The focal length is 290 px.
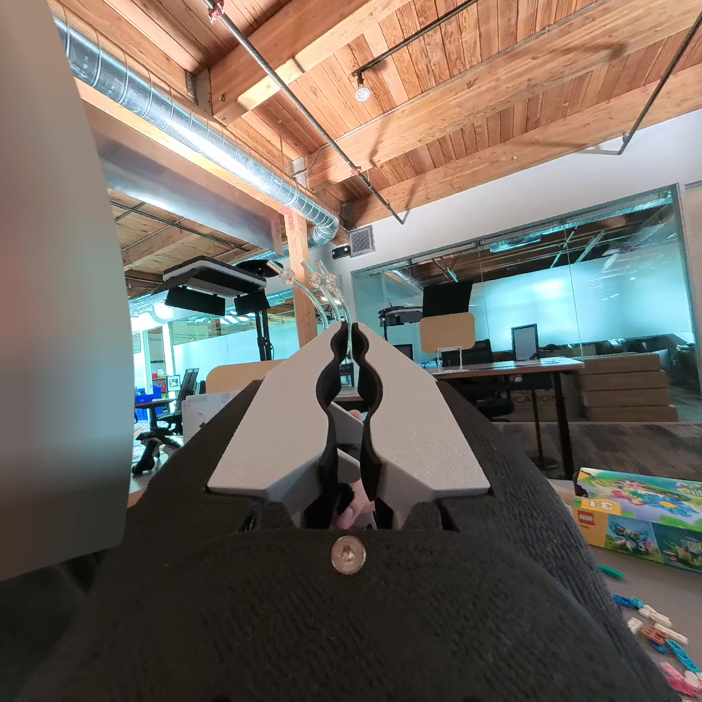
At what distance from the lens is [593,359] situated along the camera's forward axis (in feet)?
10.973

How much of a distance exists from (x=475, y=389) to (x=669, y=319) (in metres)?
2.876

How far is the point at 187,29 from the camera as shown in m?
2.050

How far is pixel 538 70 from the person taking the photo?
2366 mm

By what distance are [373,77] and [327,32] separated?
88.1 centimetres

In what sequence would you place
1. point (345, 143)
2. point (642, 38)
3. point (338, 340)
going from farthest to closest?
point (345, 143)
point (642, 38)
point (338, 340)

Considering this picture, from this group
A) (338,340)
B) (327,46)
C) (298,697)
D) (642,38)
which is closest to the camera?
(298,697)

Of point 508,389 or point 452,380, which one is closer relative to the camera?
point 508,389

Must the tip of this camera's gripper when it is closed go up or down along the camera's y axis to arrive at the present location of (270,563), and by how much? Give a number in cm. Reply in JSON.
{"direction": "down", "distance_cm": 4.9}

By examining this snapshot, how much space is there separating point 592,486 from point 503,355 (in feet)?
11.537

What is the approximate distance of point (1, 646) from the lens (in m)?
0.174

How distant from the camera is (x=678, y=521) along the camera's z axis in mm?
429

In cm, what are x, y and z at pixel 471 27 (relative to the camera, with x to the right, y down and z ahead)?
(92.4, -247.1, 225.3)

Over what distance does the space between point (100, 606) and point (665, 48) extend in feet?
15.283

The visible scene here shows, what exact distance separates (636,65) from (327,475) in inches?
181.40

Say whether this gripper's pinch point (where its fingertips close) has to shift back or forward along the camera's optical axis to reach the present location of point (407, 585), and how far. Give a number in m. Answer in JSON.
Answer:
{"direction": "back", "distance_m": 0.107}

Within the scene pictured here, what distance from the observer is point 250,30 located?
2101 millimetres

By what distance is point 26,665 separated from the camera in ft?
0.584

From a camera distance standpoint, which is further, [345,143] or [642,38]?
[345,143]

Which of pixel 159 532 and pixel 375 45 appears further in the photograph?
pixel 375 45

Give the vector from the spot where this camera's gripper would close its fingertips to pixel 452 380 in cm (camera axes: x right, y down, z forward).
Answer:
(68.2, 20.8, 181.9)

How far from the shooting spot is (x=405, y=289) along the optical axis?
4.480 m

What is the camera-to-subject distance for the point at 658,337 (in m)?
3.109

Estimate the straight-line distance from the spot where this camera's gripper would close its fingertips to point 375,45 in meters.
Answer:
3.202

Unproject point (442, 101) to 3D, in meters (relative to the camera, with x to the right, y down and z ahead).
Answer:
(0.841, -2.289, 2.705)

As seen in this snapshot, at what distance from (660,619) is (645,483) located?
274 millimetres

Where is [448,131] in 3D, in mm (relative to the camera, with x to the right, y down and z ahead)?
(914, -2055, 2752)
